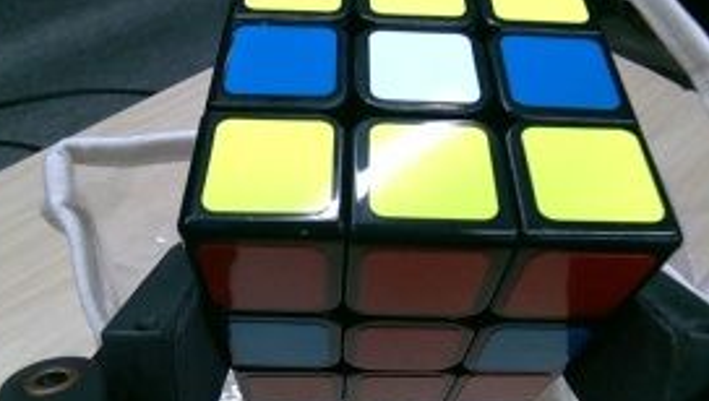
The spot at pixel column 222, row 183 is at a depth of sixty-five millimetres.
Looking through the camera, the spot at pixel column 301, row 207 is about sixty-four millimetres away.
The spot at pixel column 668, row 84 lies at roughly five hundred two millimetres from the camera.
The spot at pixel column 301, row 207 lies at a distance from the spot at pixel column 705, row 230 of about four hundred sixteen millimetres.
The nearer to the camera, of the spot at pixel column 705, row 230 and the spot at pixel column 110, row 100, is the spot at pixel column 705, row 230.
